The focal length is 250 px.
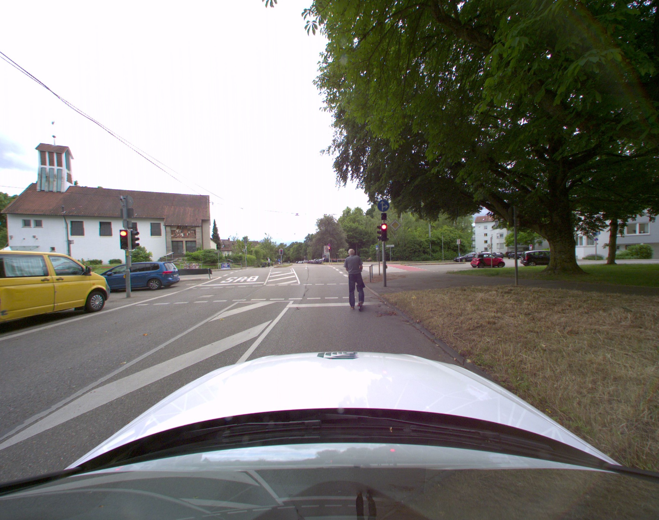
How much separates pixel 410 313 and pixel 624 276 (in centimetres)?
1063

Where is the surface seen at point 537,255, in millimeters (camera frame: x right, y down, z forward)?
(19437, -265, 23513)

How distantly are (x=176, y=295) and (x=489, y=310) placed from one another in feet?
40.7

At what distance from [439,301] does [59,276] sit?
416 inches

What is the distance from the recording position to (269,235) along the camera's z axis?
2468 inches

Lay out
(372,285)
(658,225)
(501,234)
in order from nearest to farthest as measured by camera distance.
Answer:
(372,285)
(658,225)
(501,234)

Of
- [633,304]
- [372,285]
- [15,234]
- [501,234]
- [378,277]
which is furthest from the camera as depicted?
[501,234]

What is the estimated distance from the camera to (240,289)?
1254cm

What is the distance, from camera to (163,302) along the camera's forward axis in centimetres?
948

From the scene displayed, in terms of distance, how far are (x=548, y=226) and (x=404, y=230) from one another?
101 ft

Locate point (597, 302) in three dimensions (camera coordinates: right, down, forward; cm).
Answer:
(533, 87, 498)

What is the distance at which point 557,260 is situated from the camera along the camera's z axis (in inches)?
464

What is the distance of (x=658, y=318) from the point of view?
12.8 feet

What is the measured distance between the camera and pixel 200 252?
39.1 metres

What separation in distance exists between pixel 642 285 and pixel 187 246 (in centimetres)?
4988

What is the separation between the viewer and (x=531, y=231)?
15.1m

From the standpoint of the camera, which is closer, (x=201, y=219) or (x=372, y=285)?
(x=372, y=285)

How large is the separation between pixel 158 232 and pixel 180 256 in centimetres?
646

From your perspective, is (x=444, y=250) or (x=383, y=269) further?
(x=444, y=250)

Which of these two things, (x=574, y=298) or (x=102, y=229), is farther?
(x=102, y=229)

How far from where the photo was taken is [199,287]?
14121 millimetres

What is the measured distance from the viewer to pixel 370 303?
818cm

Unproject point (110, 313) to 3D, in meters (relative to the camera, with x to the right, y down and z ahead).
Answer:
(-6.90, 1.67, 7.59)
